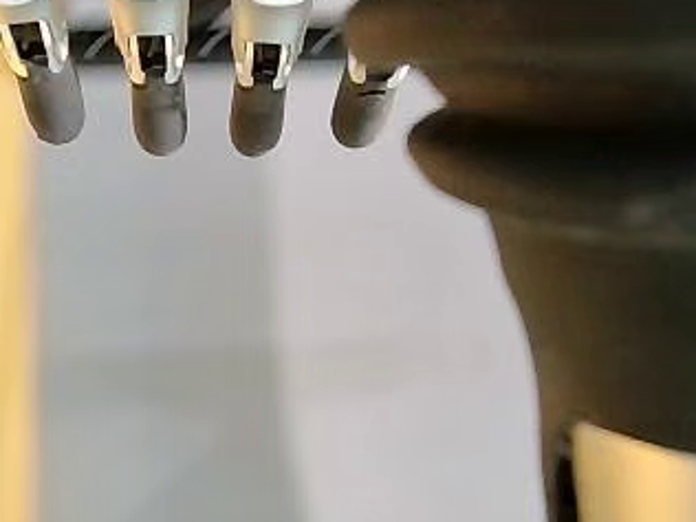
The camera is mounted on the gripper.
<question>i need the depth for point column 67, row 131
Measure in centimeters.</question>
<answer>That's 15.5 centimeters.</answer>
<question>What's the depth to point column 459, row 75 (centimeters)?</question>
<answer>Roughly 6.7 centimeters from the viewpoint.</answer>
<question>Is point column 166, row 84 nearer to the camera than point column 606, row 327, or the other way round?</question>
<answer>It looks like point column 606, row 327 is nearer.</answer>
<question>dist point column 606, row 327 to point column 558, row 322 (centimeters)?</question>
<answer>They're about 0.5 centimeters apart.</answer>
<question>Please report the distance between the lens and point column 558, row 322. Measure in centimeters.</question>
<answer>Maybe 7.0 centimeters.</answer>
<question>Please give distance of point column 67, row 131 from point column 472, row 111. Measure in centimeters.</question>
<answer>I'd say 12.0 centimeters.</answer>
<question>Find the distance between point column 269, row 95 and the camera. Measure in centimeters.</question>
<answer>I'd estimate 15.8 centimeters.</answer>
